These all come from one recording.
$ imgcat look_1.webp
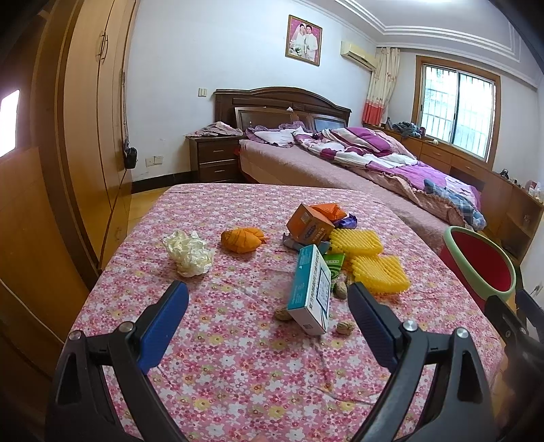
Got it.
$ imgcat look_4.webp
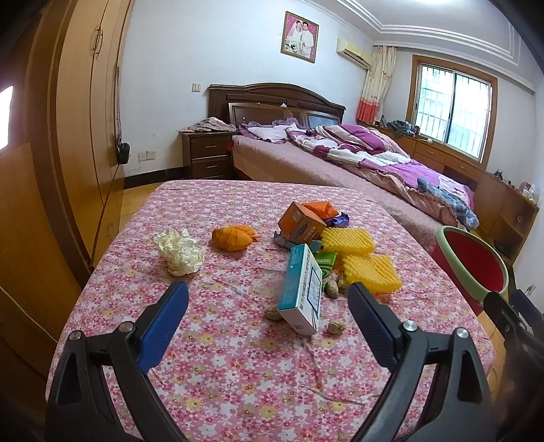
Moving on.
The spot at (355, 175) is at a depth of 109.5cm.
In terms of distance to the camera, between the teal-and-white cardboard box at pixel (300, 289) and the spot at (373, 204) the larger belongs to the spot at (373, 204).
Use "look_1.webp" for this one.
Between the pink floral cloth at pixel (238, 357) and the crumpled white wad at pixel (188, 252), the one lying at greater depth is the crumpled white wad.
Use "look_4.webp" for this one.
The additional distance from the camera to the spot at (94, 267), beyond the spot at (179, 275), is 24.9cm.
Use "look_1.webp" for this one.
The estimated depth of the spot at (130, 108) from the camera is 139.4cm.
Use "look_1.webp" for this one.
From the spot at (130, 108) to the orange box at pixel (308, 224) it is 204.7cm.
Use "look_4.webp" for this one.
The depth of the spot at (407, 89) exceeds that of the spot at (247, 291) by 218.4cm.
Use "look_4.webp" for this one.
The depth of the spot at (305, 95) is 231.5cm.
